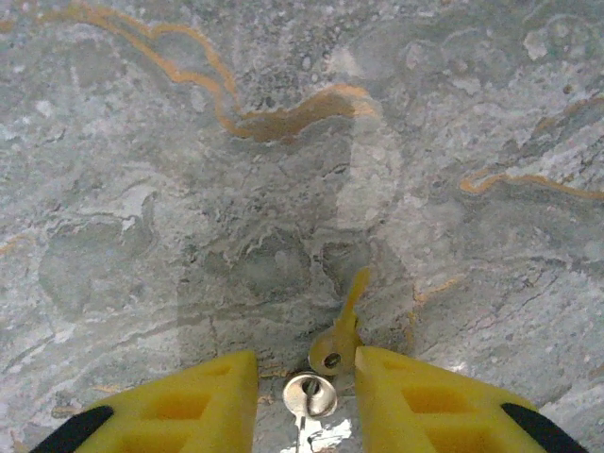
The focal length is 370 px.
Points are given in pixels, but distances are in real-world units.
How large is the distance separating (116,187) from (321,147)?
47 millimetres

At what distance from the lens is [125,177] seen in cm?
8.3

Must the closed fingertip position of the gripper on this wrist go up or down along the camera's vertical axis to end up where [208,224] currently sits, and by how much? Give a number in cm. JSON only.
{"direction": "up", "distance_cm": 3.6}

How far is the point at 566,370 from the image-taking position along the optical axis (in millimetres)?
99

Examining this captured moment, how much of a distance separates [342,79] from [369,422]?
7.4 centimetres

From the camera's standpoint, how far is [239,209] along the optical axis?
0.281 feet

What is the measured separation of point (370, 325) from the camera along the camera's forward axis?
0.306 ft

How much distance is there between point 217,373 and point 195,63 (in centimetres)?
6.6

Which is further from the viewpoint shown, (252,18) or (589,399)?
(589,399)

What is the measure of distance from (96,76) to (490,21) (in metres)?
0.086

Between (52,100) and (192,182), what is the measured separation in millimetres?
34

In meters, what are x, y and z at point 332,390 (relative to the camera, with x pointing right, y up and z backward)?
(0.008, -0.042, -0.095)

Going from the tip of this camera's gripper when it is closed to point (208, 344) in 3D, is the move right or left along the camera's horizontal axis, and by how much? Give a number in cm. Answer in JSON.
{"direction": "left", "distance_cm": 2.5}

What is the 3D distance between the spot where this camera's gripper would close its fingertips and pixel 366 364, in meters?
0.019

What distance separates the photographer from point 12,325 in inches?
3.51

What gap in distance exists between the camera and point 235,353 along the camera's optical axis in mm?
87

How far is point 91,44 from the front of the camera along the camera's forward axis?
7.7cm

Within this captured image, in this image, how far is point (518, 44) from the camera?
81mm

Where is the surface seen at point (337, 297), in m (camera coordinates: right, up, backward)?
(0.008, -0.018, -0.091)

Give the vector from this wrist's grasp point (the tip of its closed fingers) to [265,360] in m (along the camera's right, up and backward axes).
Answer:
(-0.011, 0.001, -0.001)

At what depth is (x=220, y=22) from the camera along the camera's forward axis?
0.253 feet

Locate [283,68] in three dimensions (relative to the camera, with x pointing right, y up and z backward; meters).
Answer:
(-0.004, 0.034, -0.080)

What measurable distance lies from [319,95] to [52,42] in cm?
5.7
